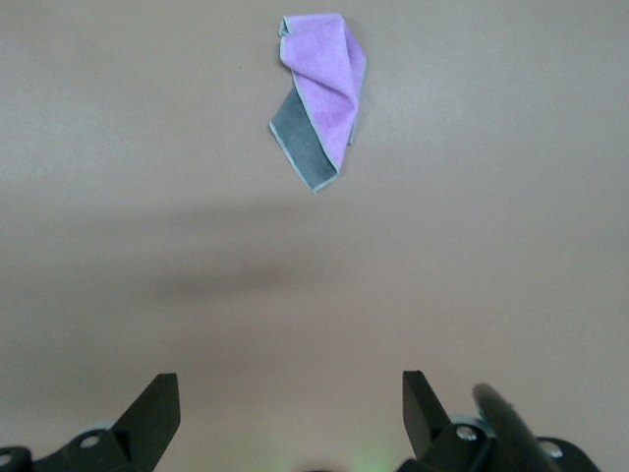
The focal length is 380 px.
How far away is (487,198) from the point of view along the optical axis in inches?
21.79

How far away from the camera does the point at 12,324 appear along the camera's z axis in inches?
24.09

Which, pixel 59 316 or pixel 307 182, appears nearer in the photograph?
pixel 307 182

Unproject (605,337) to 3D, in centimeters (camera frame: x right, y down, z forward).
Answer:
(46.0, 15.9, 59.9)

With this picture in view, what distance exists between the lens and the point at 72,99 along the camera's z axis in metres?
0.532

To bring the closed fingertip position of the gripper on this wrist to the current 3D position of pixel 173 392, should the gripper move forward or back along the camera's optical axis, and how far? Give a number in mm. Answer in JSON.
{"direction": "back", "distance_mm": 18}

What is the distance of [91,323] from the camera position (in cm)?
60.9

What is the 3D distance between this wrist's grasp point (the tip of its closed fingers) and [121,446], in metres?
0.071

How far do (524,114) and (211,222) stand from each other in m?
0.473

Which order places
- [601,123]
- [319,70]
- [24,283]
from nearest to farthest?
[319,70], [601,123], [24,283]

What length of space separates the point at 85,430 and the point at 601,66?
0.979 m

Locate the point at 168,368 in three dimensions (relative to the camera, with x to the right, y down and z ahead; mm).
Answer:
(-245, 216, 625)

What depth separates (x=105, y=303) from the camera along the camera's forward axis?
0.602 meters

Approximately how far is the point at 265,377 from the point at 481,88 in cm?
54.4

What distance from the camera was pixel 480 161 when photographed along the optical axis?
0.542m

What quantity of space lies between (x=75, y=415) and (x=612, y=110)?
0.965 meters

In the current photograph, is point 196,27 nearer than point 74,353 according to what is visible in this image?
Yes

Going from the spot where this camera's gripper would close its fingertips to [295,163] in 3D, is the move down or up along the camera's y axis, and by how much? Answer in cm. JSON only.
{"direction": "up", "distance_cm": 16.6}

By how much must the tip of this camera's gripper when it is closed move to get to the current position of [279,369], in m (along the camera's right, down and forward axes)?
(-0.050, 0.156, 0.458)

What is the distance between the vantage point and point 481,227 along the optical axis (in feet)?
1.849

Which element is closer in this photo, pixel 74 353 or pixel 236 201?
pixel 236 201

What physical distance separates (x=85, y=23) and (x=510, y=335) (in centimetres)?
77.0

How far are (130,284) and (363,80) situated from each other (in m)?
0.465

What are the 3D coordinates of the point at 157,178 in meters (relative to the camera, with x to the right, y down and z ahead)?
(-0.233, -0.087, 0.556)

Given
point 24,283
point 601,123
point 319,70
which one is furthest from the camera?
point 24,283

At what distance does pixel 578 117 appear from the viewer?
1.723 feet

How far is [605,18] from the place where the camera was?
496 millimetres
